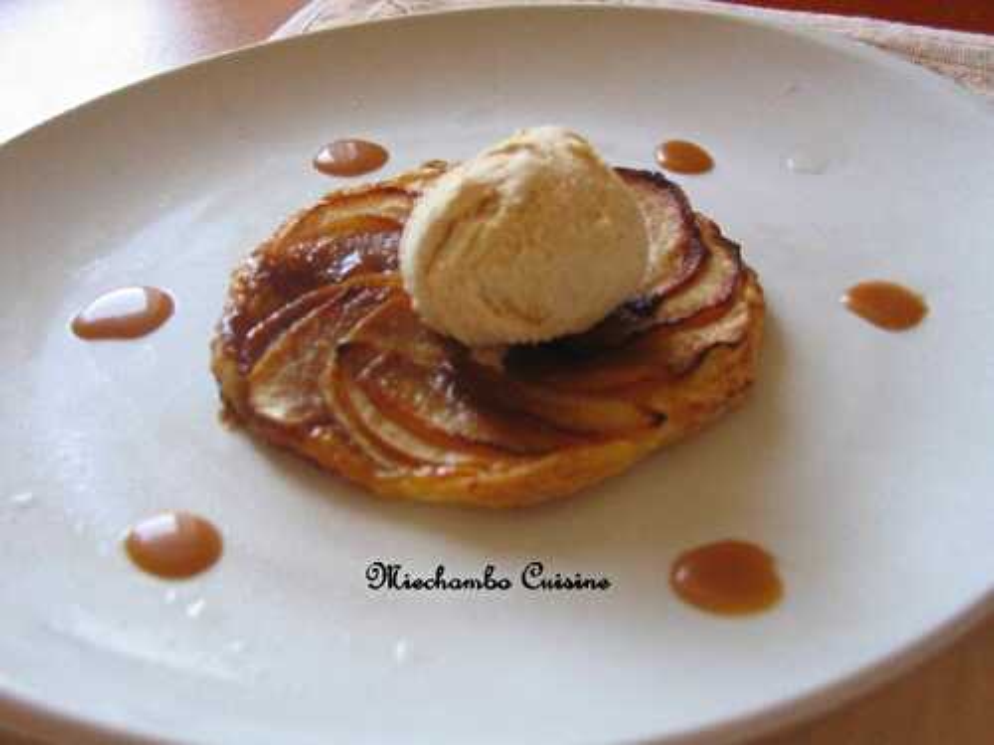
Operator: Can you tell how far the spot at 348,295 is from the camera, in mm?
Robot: 392 mm
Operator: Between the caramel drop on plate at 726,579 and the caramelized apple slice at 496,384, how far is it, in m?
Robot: 0.068 m
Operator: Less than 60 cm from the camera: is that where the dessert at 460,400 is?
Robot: yes
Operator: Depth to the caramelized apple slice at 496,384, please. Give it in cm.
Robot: 36.6 cm
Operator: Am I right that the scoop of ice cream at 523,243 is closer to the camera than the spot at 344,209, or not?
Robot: yes
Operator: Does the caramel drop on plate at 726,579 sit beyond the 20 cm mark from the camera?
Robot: yes
